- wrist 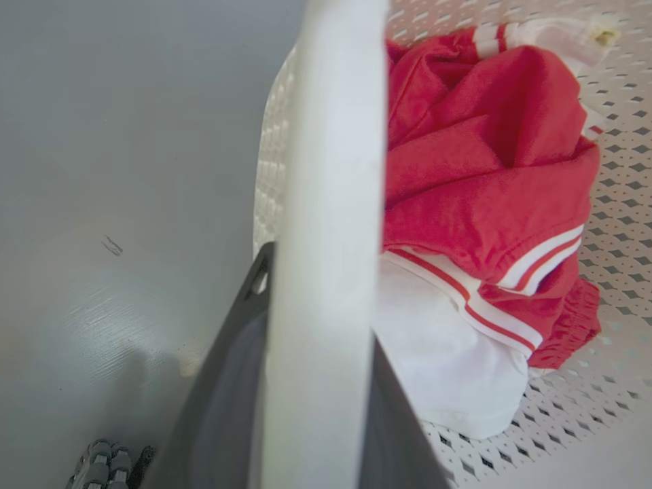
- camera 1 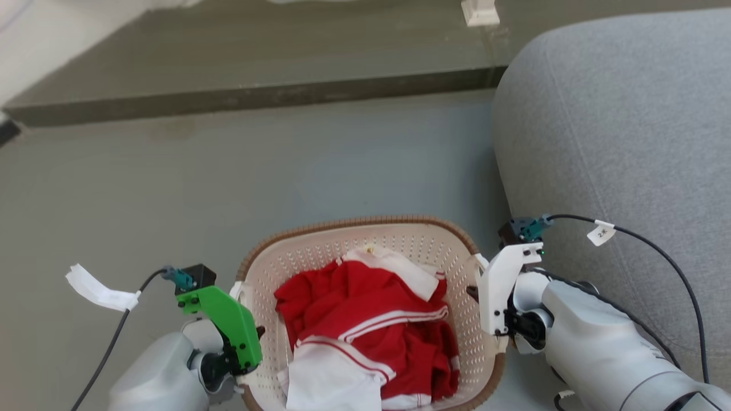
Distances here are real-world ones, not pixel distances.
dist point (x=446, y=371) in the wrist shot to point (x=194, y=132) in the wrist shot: 30.6 cm
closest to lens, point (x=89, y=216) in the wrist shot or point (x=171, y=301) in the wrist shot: point (x=89, y=216) in the wrist shot
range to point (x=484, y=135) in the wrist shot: 15.9 cm
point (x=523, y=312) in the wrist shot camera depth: 17.5 cm
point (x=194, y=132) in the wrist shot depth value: 32.7 cm
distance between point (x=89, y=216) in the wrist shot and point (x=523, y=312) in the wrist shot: 36.0 cm
